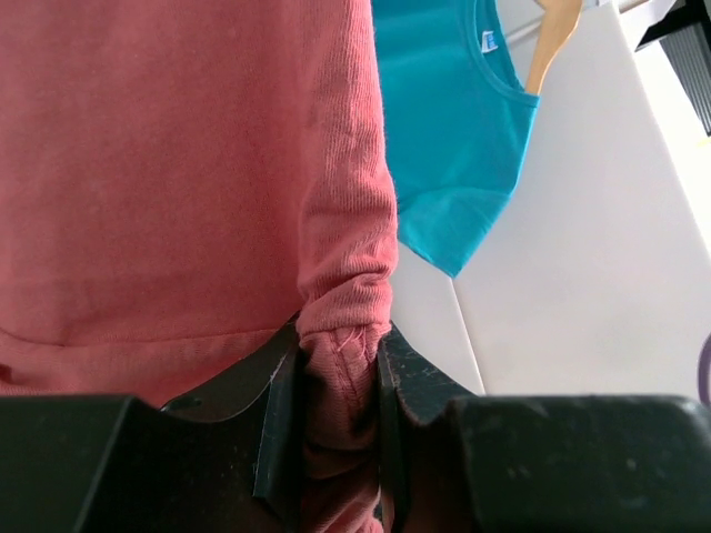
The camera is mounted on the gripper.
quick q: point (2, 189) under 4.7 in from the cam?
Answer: No
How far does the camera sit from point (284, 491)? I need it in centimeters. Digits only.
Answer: 9.1
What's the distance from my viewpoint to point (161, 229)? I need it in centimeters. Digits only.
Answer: 17.0
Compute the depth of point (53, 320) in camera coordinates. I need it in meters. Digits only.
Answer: 0.175
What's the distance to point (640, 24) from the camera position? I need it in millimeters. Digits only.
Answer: 1469
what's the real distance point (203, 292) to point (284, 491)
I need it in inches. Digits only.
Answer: 3.8
